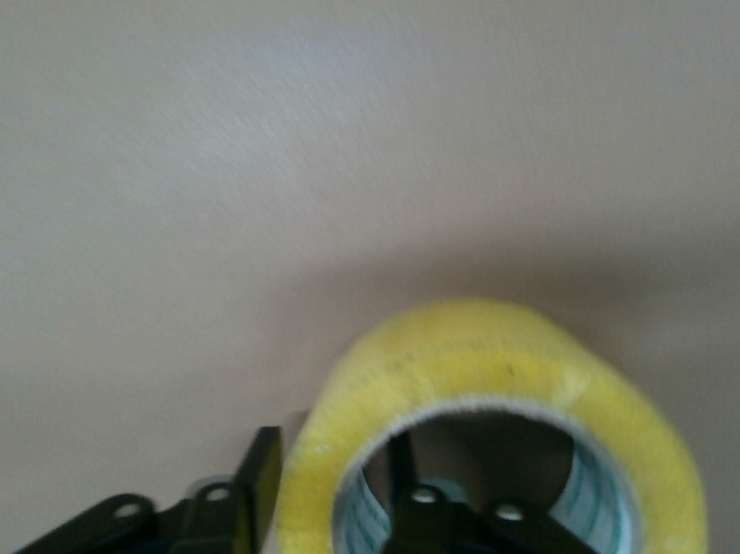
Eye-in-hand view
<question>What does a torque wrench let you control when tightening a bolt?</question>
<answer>the torque applied</answer>
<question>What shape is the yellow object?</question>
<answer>ring with a hollow center</answer>
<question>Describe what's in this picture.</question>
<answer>A yellow roll of tape is held by black gripper fingers, one of them inside its core, in front of a plain grayish-beige surface.</answer>
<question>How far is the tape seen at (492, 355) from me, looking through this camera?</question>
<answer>about 114 millimeters</answer>
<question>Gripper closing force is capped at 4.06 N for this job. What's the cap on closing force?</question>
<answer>4.06 N</answer>
